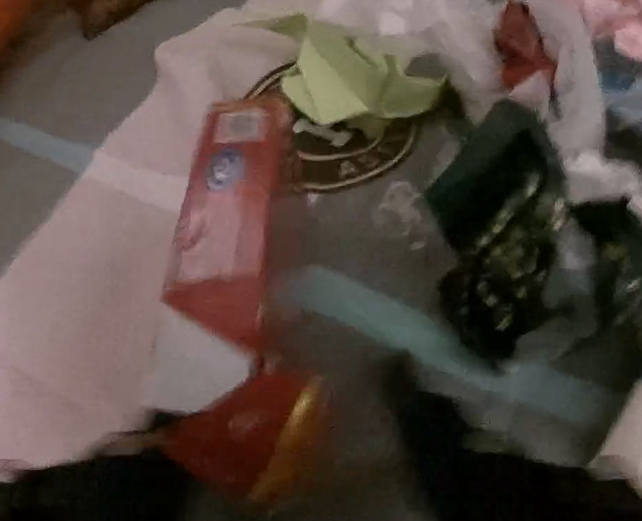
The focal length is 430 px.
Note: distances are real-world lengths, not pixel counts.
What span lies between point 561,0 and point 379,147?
104mm

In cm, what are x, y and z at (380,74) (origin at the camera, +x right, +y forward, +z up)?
(2.4, 15.8, 7.3)

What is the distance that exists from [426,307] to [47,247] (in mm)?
152

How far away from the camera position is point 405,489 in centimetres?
11.1

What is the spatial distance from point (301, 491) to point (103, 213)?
0.13m

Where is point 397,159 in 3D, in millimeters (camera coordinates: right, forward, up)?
(32, 173, 41)

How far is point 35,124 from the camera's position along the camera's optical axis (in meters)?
0.20

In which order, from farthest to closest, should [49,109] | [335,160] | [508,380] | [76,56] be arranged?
[76,56] > [49,109] > [335,160] > [508,380]

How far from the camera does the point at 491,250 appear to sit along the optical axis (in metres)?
0.11

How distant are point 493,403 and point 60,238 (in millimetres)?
176

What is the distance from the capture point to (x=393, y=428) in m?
0.12

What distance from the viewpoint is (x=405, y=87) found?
0.530 feet

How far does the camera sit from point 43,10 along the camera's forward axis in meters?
0.27

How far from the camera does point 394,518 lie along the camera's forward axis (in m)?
0.11

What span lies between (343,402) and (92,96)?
21.0 centimetres

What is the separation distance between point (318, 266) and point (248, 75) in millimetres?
113

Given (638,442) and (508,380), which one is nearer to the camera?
(638,442)

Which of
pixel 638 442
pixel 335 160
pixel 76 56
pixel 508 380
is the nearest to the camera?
pixel 638 442

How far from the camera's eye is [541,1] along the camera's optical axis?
13.2 centimetres

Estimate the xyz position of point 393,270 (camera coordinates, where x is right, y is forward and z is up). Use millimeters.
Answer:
(25, 148, -4)

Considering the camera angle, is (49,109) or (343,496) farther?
(49,109)

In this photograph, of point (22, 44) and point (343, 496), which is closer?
point (343, 496)

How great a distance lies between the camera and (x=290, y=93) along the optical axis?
0.18 metres
